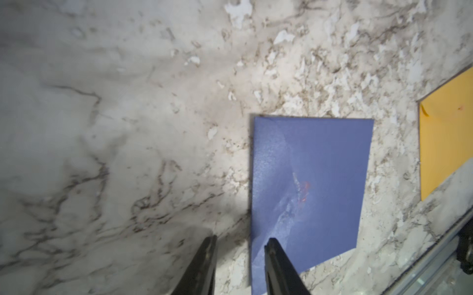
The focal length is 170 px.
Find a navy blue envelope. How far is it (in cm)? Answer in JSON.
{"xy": [311, 154], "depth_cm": 11.3}
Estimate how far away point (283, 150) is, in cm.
10.4
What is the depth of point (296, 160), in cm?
10.9
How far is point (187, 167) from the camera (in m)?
0.086
